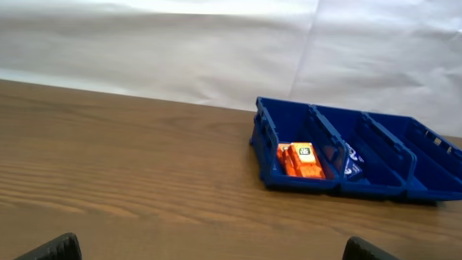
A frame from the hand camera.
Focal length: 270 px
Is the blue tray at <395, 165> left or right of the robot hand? right
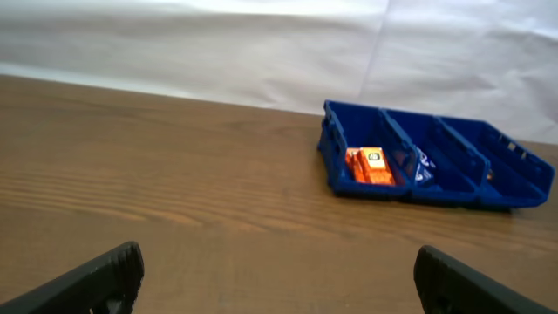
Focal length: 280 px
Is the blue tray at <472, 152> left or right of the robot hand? right
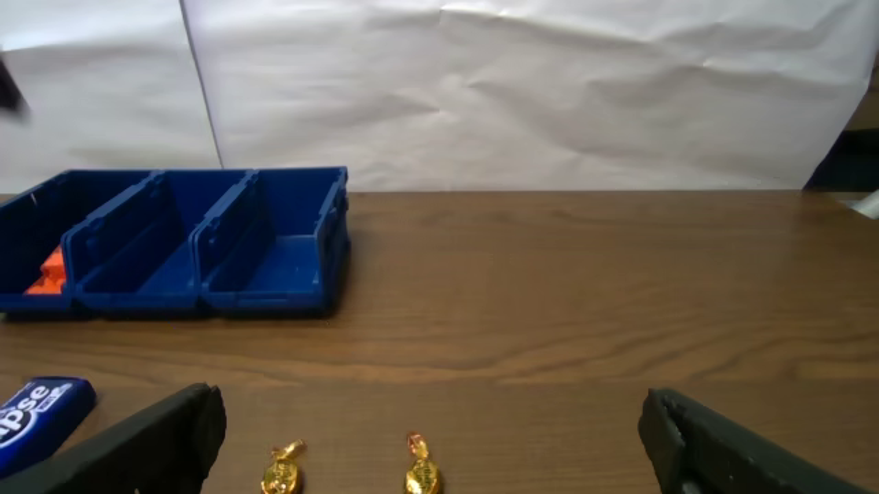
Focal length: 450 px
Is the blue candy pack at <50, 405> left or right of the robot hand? left
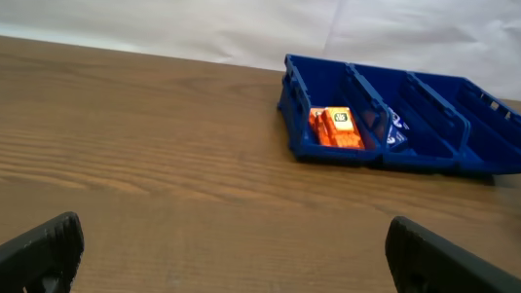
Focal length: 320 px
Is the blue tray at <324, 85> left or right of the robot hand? right
